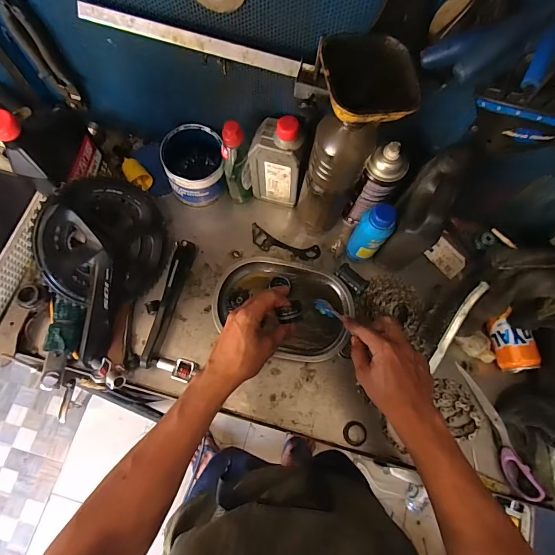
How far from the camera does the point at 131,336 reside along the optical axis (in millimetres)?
573

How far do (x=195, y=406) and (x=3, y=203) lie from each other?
0.527m

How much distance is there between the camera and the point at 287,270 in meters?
0.601

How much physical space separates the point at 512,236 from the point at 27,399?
5.224 feet

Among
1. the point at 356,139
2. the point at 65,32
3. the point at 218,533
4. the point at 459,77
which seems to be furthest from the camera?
the point at 65,32

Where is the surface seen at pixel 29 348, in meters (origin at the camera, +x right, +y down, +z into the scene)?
(-0.396, 0.114, 0.574)

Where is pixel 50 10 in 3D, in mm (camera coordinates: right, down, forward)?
(-292, -344, 462)

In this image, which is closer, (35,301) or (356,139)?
(356,139)

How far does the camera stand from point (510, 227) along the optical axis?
1.989 ft

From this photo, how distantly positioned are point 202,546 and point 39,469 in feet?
4.229

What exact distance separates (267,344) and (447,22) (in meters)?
0.393

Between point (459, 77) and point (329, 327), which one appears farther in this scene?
point (329, 327)

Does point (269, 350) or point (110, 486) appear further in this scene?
point (269, 350)

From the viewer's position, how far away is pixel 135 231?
1.851 feet

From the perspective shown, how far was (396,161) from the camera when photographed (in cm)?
48.6

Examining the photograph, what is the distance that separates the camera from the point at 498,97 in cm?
37.9

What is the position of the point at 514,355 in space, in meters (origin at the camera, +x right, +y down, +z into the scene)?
(0.356, 0.117, 0.540)

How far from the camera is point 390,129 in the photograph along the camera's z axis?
482 millimetres

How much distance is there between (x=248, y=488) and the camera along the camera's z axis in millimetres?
475

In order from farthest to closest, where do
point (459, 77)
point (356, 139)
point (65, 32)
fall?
point (65, 32)
point (356, 139)
point (459, 77)

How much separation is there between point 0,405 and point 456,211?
1621mm

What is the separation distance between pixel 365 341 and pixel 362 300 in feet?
0.470

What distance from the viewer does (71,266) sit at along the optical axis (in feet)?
1.666
